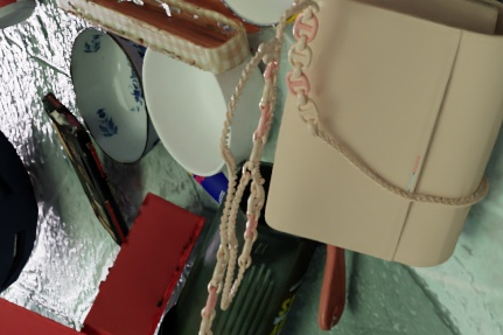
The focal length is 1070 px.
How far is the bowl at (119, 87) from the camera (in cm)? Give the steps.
Edge pixels: (97, 29), (123, 163)
Actual span ≈ 11.0 cm
Apparent span = √((123 − 97)² + (163 − 29)²) = 136 px
Depth = focal length × actual span ÷ apparent span = 1070 × 11.0 ÷ 136 = 86.5 cm
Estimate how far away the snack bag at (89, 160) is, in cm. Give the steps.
Edge pixels: (48, 92), (123, 243)
Actual span ≈ 15.1 cm
Apparent span = √((123 − 48)² + (243 − 92)²) = 169 px
Depth = focal length × actual span ÷ apparent span = 1070 × 15.1 ÷ 169 = 95.6 cm
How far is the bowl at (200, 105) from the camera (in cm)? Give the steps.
Edge pixels: (147, 50), (242, 158)
Actual span ≈ 10.3 cm
Apparent span = √((242 − 147)² + (158 − 50)²) = 144 px
Depth = focal length × actual span ÷ apparent span = 1070 × 10.3 ÷ 144 = 76.5 cm
